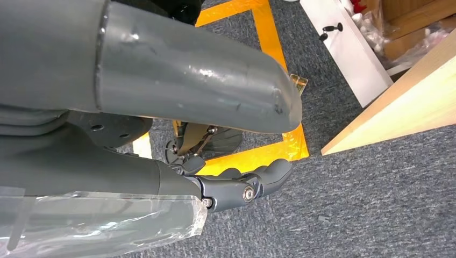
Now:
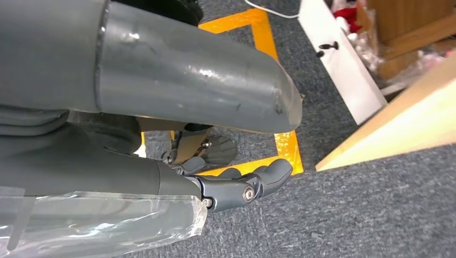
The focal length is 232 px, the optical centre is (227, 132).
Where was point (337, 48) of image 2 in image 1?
[341, 30]
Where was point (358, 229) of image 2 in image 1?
[365, 211]
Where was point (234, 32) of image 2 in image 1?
[235, 18]
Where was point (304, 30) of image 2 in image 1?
[306, 14]
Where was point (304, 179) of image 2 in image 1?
[309, 164]
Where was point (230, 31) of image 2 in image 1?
[231, 17]
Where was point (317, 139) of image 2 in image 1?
[322, 123]
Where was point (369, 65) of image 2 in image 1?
[374, 45]
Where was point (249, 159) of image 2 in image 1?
[254, 146]
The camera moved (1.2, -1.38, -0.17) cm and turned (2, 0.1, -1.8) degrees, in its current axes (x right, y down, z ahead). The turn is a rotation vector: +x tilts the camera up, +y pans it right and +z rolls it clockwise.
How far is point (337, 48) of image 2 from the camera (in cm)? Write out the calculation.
In image 1: (341, 30)
Lens distortion: small
Corrected for the turn = (341, 30) rotated by (-2, -0.1, 1.8) degrees = (342, 43)
Shift in x = 342 - 337 = 5 px, too small to triangulate
Depth by eye ≈ 61.7 cm
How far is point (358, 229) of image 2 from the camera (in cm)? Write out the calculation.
In image 1: (365, 211)
Lens distortion: small
Corrected for the turn = (365, 211) rotated by (-2, -0.1, 1.8) degrees = (364, 224)
Shift in x = 364 - 358 = 6 px, too small to triangulate
Depth by eye ≈ 60.1 cm
